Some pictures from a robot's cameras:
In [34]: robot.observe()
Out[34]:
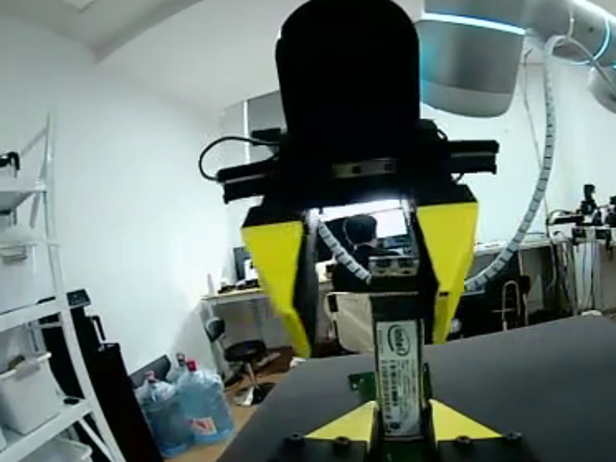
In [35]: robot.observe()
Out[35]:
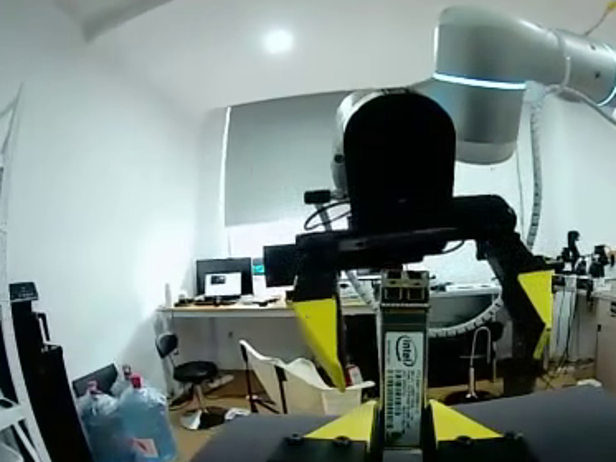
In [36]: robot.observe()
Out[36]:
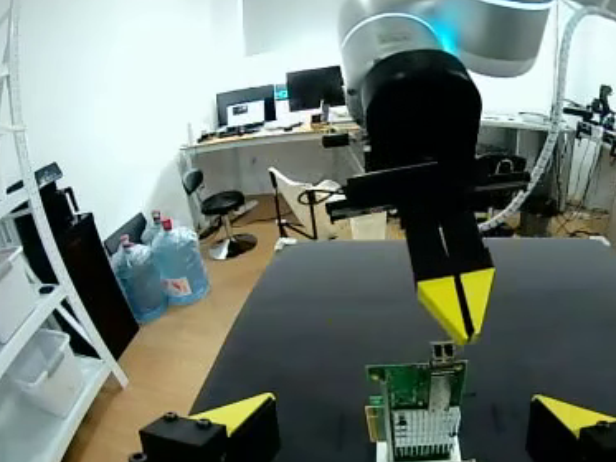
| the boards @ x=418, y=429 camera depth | 0.2 metres. |
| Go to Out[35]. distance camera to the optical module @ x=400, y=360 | 0.1 metres. |
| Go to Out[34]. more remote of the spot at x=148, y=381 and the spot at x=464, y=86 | The spot at x=148, y=381. |
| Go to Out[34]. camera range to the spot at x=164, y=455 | 1.6 metres. |
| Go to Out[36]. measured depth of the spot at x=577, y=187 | 2.1 metres. |
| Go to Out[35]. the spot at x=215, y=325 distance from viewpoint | 3.1 metres. |
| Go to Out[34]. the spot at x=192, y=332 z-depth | 2.6 metres. |
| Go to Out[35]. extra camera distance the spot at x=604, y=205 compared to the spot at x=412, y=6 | 0.4 metres. |
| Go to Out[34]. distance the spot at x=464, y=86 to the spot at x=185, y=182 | 2.9 metres. |
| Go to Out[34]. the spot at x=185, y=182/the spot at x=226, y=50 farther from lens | The spot at x=185, y=182. |
